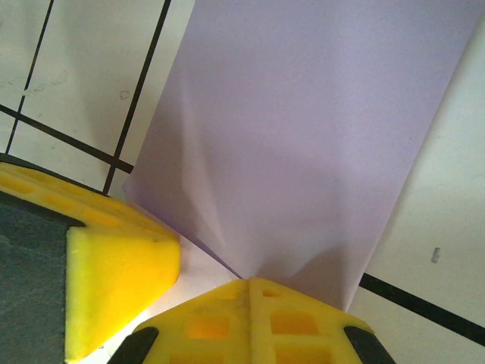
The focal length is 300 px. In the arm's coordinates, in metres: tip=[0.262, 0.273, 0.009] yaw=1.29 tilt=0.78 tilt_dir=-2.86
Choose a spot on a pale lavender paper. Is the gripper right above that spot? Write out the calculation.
Pale lavender paper: at (297, 108)
Spot straight below the gripper: (253, 293)
Error right in the picture: about 0.018 m
Error up in the picture: about 0.058 m
Picture right, in the arm's axes = (cos(yaw), sin(yaw)) = (cos(1.29), sin(1.29)) = (0.277, 0.961)
Picture up, in the arm's axes = (-sin(yaw), cos(yaw)) = (-0.961, 0.277)
Move = error right * picture right + error up * picture up = 0.018 * (0.277, 0.961) + 0.058 * (-0.961, 0.277) = (-0.051, 0.033) m
New position = tip + move = (0.262, 0.273) + (-0.051, 0.033) = (0.211, 0.306) m
Length of the move = sqrt((-0.051)^2 + 0.033^2) = 0.061 m
Lined up (within 0.02 m)? 0.061 >= 0.02, so no
